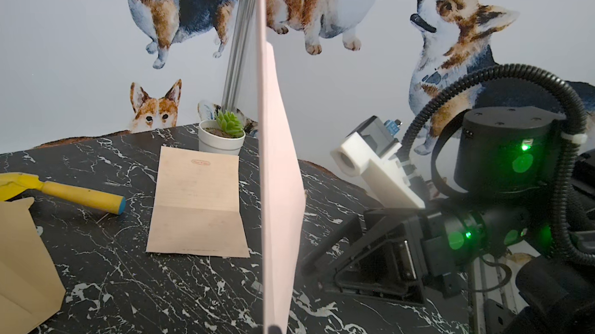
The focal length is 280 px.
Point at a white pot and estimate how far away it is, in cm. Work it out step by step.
Position in the image: (212, 144)
Edges: (198, 134), (243, 139)
Span in pixels = sqrt((243 - 198)^2 + (139 - 134)^2) = 45 px
Real span: about 8.5 cm
Distance = focal length * real span / span in pixels = 280 * 8.5 / 45 = 52.9 cm
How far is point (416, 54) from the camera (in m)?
0.621
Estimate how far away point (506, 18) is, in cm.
53.2
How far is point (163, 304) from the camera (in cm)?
31.0
